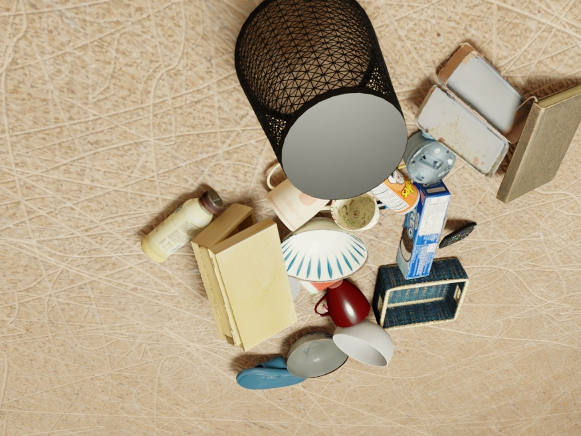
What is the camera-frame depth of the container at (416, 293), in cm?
134.0
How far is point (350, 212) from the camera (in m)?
1.069
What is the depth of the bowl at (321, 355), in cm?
141.7
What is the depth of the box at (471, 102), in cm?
103.1
